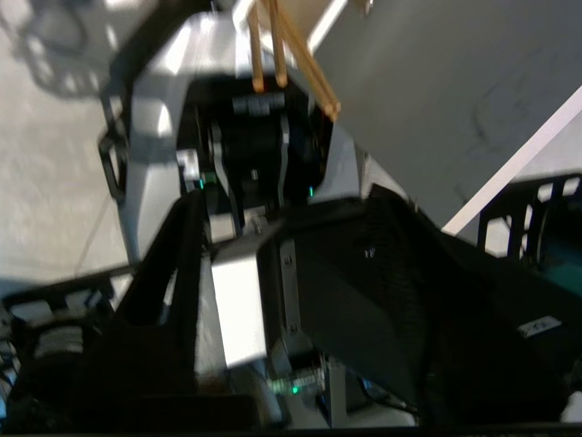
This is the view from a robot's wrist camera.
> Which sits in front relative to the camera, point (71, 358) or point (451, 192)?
Point (451, 192)
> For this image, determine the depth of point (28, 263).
101.8 cm
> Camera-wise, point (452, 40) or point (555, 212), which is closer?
Point (452, 40)
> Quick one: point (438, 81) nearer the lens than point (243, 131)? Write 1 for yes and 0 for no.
1
